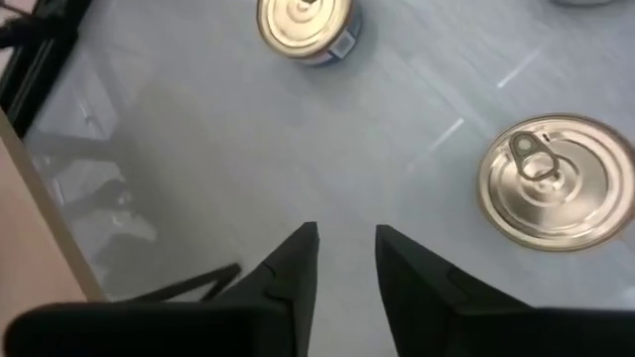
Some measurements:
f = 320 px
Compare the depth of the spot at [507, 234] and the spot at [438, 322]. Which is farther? the spot at [507, 234]
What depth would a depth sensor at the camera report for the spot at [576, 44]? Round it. 0.22 metres
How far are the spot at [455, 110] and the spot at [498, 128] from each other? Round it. 0.03 metres
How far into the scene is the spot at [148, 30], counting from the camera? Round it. 0.39 metres
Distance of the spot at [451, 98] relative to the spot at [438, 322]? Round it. 0.23 metres
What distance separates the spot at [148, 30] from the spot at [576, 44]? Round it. 0.44 metres
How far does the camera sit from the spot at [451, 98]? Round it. 0.26 metres
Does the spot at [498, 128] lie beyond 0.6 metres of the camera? nope
